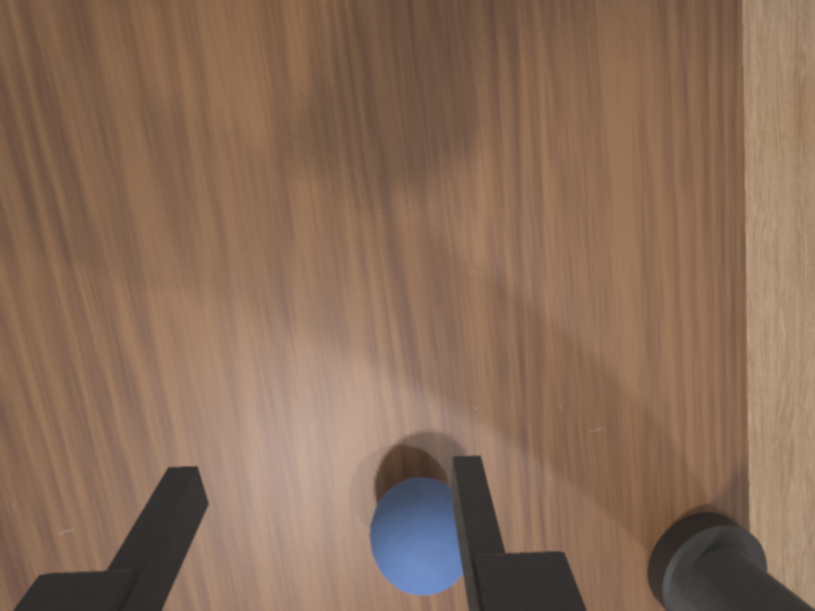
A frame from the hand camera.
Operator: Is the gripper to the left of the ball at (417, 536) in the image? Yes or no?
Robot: yes
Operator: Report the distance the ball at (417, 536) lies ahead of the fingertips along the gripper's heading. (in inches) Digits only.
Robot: 3.3
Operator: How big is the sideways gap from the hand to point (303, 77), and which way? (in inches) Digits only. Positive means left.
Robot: +1.4
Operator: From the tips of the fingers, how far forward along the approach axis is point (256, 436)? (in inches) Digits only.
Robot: 5.7
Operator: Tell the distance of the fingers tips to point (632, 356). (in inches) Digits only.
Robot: 11.0
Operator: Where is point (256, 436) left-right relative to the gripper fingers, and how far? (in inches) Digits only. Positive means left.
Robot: +3.0
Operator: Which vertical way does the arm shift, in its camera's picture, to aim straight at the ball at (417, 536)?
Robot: down
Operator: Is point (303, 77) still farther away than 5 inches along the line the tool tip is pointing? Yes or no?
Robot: yes
